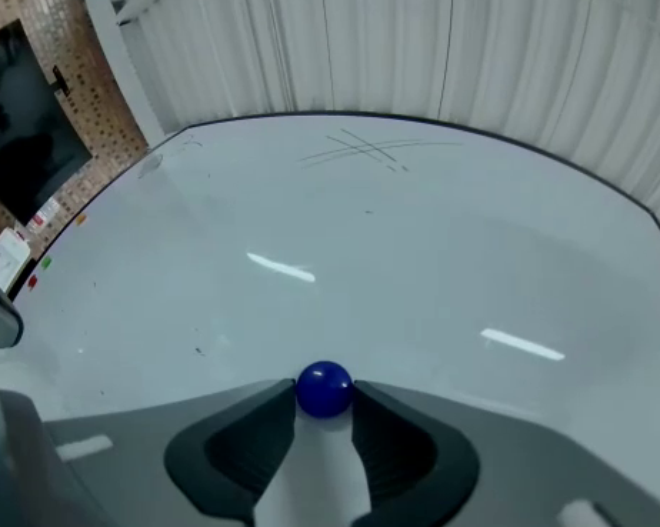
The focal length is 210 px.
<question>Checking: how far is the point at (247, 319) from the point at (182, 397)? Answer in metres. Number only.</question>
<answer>0.069</answer>
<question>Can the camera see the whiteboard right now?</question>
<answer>Yep.</answer>
